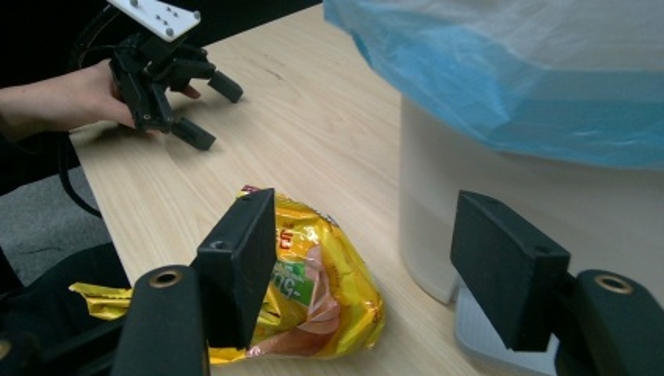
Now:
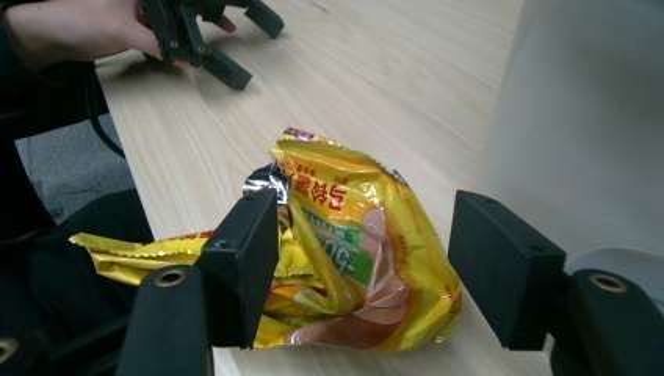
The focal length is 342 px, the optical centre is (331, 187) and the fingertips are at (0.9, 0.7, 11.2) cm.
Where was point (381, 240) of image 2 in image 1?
[318, 270]
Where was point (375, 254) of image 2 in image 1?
[314, 281]
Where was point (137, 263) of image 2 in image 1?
[123, 304]
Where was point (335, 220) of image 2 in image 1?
[285, 257]
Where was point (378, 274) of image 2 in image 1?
[316, 296]
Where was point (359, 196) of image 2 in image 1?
[303, 237]
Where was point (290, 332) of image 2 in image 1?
[249, 347]
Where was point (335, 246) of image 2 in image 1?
[282, 277]
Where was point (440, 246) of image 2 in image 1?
[367, 271]
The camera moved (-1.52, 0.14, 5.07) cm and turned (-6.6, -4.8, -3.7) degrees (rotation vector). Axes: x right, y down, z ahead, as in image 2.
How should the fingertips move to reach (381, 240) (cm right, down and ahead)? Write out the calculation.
In image 1: (318, 270)
Lens distortion: small
Without the rotation = (318, 270) rotated by (6.6, 4.8, 3.7) degrees = (343, 229)
Parallax in x = 343 − 381 = -38 px
Pixels from centre = 343 − 331 = 12 px
Depth = (focal length × move right − pixels from centre × move ahead) / parallax = (342 × (-1.52) − 12 × 5.07) / (-38) = (-519.84 − 60.84) / (-38) = -580.68 / (-38) = 15.3 cm
Right of the camera = (x − centre x) × depth / focal length = (381 − 331) × 15.3 / 342 = 2.2 cm
Down from the camera = (y − centre y) × depth / focal length = (240 − 187) × 15.3 / 342 = 2.4 cm
From the fingertips = (right, down, depth) − fingertips = (2.2, 2.4, 15.3) − (0.9, 0.7, 11.2) = (1.3, 1.7, 4.1) cm
If I closed now, would that point be between the fingertips? no
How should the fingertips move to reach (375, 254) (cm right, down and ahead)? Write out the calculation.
In image 1: (314, 281)
Lens distortion: small
Without the rotation = (314, 281) rotated by (6.6, 4.8, 3.7) degrees = (338, 239)
Parallax in x = 338 − 375 = -37 px
Pixels from centre = 338 − 331 = 7 px
Depth = (focal length × move right − pixels from centre × move ahead) / parallax = (342 × (-1.52) − 7 × 5.07) / (-37) = (-519.84 − 35.49) / (-37) = -555.33 / (-37) = 15.0 cm
Right of the camera = (x − centre x) × depth / focal length = (375 − 331) × 15.0 / 342 = 1.9 cm
Down from the camera = (y − centre y) × depth / focal length = (254 − 187) × 15.0 / 342 = 2.9 cm
From the fingertips = (right, down, depth) − fingertips = (1.9, 2.9, 15.0) − (0.9, 0.7, 11.2) = (1.0, 2.2, 3.8) cm
If I closed now, would that point be between the fingertips? no
